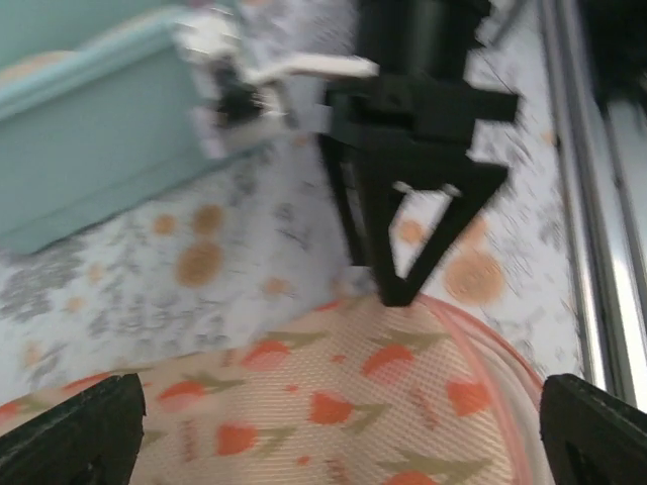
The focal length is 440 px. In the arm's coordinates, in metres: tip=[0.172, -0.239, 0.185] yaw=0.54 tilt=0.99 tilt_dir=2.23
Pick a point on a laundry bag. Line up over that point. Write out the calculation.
Laundry bag: at (376, 394)
Where the gripper would land: (392, 454)
Error right in the image ≈ -0.006 m
Error up in the image ≈ 0.028 m
Image right, in the arm's axes = (cos(yaw), sin(yaw)) = (cos(0.54), sin(0.54)) = (0.858, 0.514)
Image up, in the arm's axes = (-sin(yaw), cos(yaw)) = (-0.514, 0.858)
Move = error right × image right + error up × image up = -0.006 × (0.858, 0.514) + 0.028 × (-0.514, 0.858) = (-0.020, 0.021) m
New position = tip + move = (0.172, -0.239) + (-0.020, 0.021) = (0.152, -0.218) m
Length of the move = √((-0.020)² + 0.021²) = 0.029 m
Lined up to begin with (within 0.02 m)? 0.029 ≥ 0.02, so no
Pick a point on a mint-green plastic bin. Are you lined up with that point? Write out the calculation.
Mint-green plastic bin: at (34, 156)
Where the gripper would land: (392, 454)
Error right in the image ≈ -0.217 m
Error up in the image ≈ 0.177 m
Image right, in the arm's axes = (cos(yaw), sin(yaw)) = (cos(0.54), sin(0.54)) = (0.858, 0.514)
Image up, in the arm's axes = (-sin(yaw), cos(yaw)) = (-0.514, 0.858)
Move = error right × image right + error up × image up = -0.217 × (0.858, 0.514) + 0.177 × (-0.514, 0.858) = (-0.277, 0.040) m
New position = tip + move = (0.172, -0.239) + (-0.277, 0.040) = (-0.105, -0.199) m
Length of the move = √((-0.277)² + 0.040²) = 0.280 m
Lined up (within 0.02 m)? 0.280 ≥ 0.02, so no
